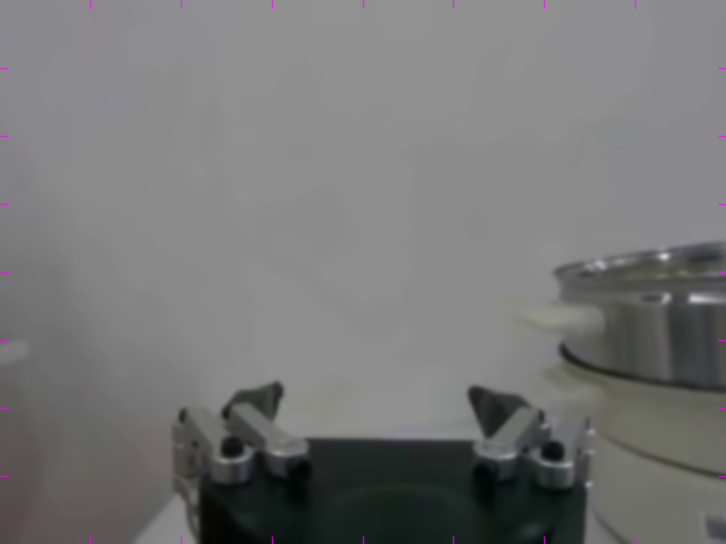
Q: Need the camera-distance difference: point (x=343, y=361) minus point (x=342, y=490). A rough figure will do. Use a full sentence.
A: The camera's distance to point (x=343, y=361) is greater than its distance to point (x=342, y=490) by 54 cm.
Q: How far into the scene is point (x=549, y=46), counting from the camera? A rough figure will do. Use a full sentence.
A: In this image, the depth of point (x=549, y=46) is roughly 62 cm.
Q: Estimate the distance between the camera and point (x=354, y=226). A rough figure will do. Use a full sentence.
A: By my estimate, point (x=354, y=226) is 66 cm from the camera.
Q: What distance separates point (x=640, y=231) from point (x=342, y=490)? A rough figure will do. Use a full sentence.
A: Taking depth into account, point (x=640, y=231) and point (x=342, y=490) are 62 cm apart.
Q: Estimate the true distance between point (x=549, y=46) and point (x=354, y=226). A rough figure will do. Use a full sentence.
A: The segment joining point (x=549, y=46) and point (x=354, y=226) has a length of 34 cm.
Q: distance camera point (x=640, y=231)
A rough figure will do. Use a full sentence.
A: The depth of point (x=640, y=231) is 63 cm.
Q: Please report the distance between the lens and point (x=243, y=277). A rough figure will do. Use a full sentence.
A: The camera is separated from point (x=243, y=277) by 68 cm.
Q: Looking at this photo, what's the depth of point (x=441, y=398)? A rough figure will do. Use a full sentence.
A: Relative to the camera, point (x=441, y=398) sits at a depth of 67 cm.
